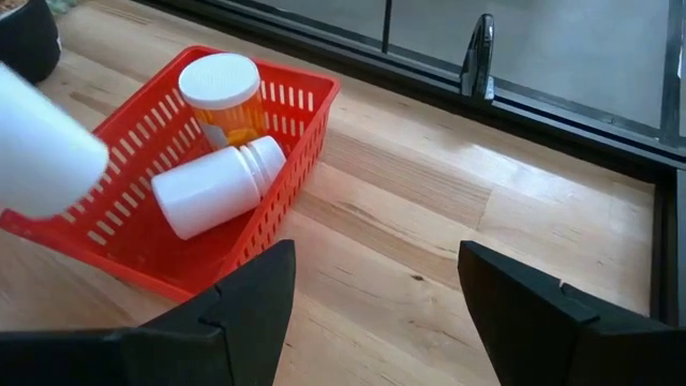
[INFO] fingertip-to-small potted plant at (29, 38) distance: 33.8cm.
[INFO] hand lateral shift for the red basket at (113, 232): Left: 15.2cm.
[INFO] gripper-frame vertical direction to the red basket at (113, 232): Down.
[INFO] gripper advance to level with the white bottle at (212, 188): 8.3cm.
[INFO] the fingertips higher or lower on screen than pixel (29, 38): Lower.
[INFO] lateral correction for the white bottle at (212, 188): Left: 8.6cm.
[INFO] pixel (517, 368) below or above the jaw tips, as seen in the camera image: Below.
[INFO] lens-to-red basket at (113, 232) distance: 20.5cm.
